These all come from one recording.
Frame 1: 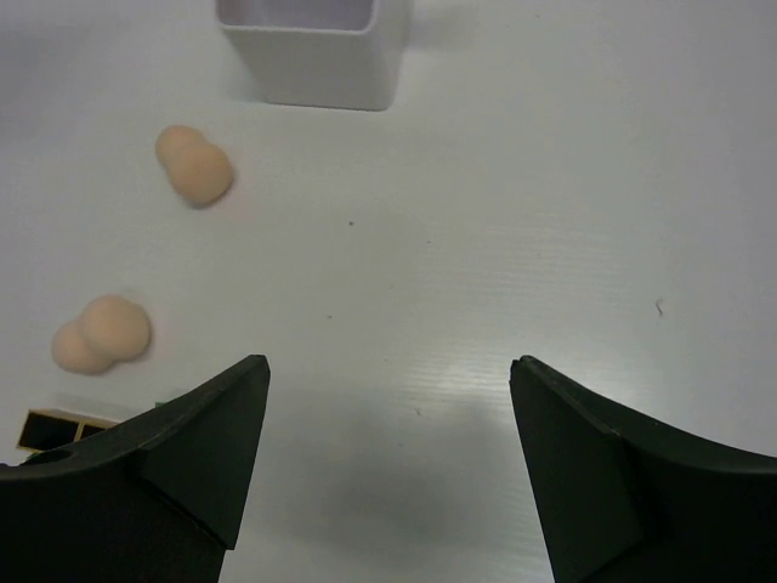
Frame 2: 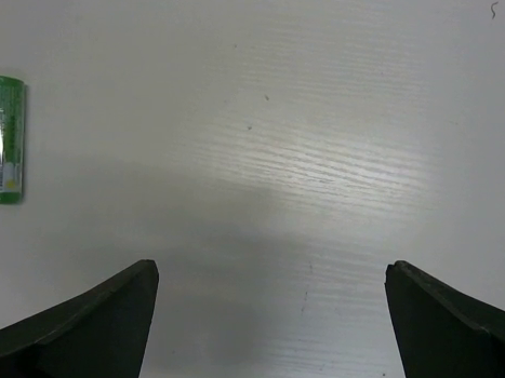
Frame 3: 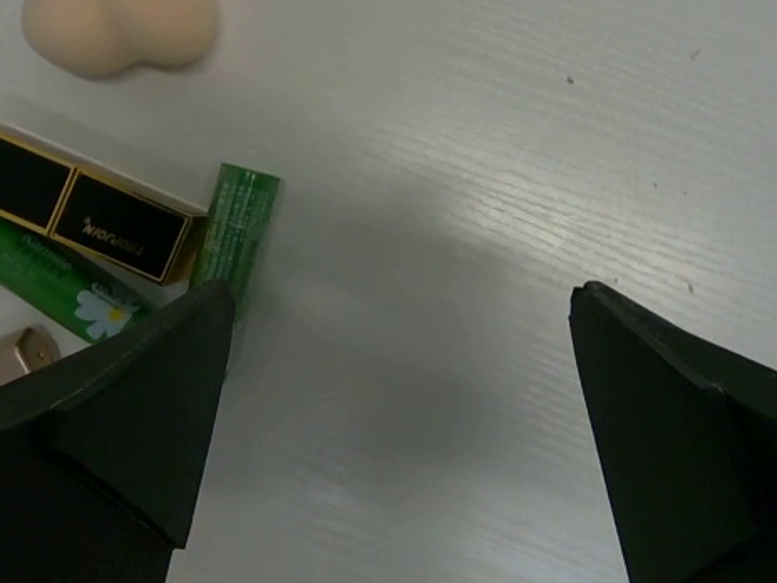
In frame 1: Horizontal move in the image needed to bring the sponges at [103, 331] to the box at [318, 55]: right.
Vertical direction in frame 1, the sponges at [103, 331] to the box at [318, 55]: up.
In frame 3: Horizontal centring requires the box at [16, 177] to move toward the right.
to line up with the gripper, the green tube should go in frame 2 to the right.
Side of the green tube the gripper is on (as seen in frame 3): right
